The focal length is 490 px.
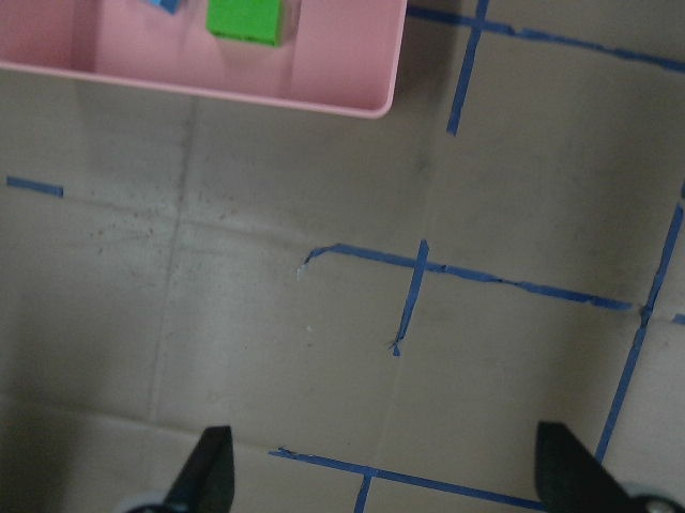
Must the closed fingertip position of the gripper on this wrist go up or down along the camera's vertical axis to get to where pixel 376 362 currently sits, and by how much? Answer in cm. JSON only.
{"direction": "down", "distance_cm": 5.7}

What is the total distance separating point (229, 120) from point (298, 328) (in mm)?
223

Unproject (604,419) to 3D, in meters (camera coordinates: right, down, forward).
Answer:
(0.274, 0.179, 0.530)

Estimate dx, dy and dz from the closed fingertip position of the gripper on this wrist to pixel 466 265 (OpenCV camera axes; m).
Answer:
(0.109, -0.047, 0.346)

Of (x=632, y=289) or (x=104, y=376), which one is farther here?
(x=104, y=376)

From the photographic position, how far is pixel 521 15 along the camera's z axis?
0.462 meters

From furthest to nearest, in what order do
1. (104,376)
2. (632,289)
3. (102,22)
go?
(104,376) > (632,289) > (102,22)

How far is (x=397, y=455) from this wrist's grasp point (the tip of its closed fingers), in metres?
0.420

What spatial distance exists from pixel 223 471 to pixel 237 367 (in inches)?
16.18

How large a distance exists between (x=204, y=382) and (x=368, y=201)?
0.263 m

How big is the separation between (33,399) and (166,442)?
0.154m

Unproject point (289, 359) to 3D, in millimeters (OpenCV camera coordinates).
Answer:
(-63, 114, 528)

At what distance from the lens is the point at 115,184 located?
0.501m

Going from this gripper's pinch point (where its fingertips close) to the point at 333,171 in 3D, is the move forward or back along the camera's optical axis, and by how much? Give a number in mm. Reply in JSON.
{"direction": "forward", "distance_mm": 333}

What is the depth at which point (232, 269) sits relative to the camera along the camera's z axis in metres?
0.513

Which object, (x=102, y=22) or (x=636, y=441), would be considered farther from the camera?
(x=636, y=441)

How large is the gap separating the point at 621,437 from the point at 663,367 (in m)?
0.089

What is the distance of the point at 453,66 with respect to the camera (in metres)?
0.472

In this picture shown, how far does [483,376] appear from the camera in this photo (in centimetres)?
52.5

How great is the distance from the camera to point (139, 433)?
1.797 feet

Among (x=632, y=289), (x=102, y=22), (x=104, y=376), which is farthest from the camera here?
(x=104, y=376)

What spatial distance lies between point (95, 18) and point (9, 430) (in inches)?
17.86

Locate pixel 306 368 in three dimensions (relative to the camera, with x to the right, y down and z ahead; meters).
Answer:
(-0.045, 0.123, 0.529)

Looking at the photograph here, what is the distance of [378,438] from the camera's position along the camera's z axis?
54.1cm

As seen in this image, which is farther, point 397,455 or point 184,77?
point 397,455

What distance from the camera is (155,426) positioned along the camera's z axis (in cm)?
54.6

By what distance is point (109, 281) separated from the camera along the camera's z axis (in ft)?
1.701
